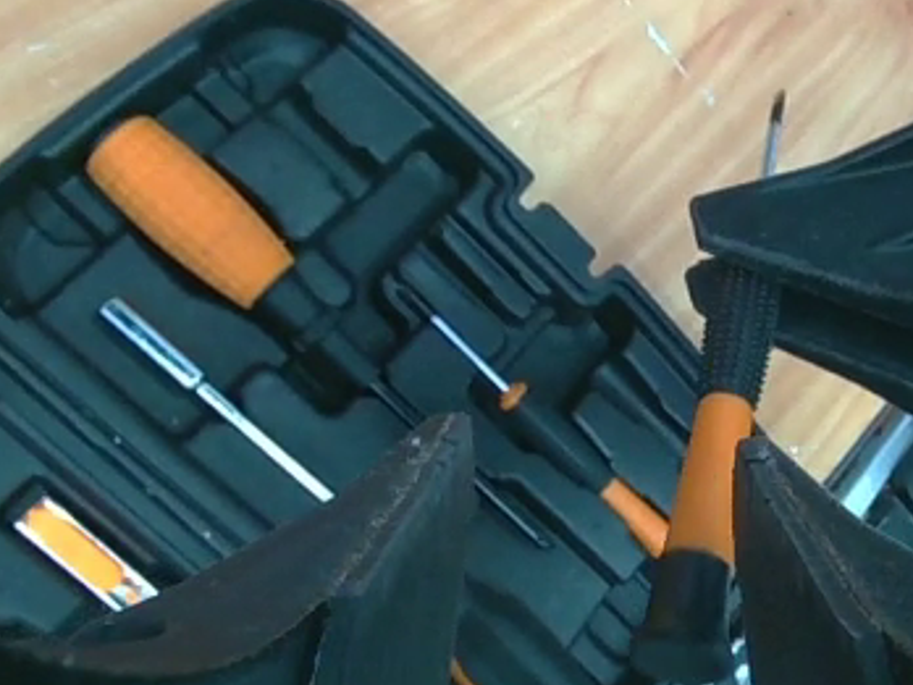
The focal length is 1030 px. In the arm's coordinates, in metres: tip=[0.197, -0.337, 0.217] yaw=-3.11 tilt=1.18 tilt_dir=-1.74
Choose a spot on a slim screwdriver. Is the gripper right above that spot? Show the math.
Slim screwdriver: at (683, 631)
Going straight down, the gripper lands at: (335, 521)
Gap right in the picture ≈ 0.012 m
Gap up in the picture ≈ -0.025 m
Picture right, in the arm's axes = (cos(yaw), sin(yaw)) = (cos(-3.11), sin(-3.11)) = (-1.000, -0.032)
Picture up, in the arm's axes = (-sin(yaw), cos(yaw)) = (0.032, -1.000)
Move = gap right * picture right + gap up * picture up = 0.012 * (-1.000, -0.032) + (-0.025) * (0.032, -1.000) = (-0.013, 0.025) m
Goal = tip + move = (0.197, -0.337) + (-0.013, 0.025) = (0.184, -0.312) m
Distance to move = sqrt((-0.013)^2 + 0.025^2) = 0.028 m
Lined up (within 0.02 m)? 0.028 >= 0.02, so no
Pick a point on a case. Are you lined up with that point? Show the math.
Case: at (392, 192)
Going straight down, the gripper lands at: (335, 521)
Gap right in the picture ≈ 0.006 m
Gap up in the picture ≈ 0.110 m
Picture right, in the arm's axes = (cos(yaw), sin(yaw)) = (cos(-3.11), sin(-3.11)) = (-1.000, -0.032)
Picture up, in the arm's axes = (-sin(yaw), cos(yaw)) = (0.032, -1.000)
Move = gap right * picture right + gap up * picture up = 0.006 * (-1.000, -0.032) + 0.110 * (0.032, -1.000) = (-0.002, -0.110) m
Goal = tip + move = (0.197, -0.337) + (-0.002, -0.110) = (0.195, -0.447) m
Distance to move = sqrt((-0.002)^2 + (-0.110)^2) = 0.110 m
Lined up (within 0.02 m)? 0.110 >= 0.02, so no
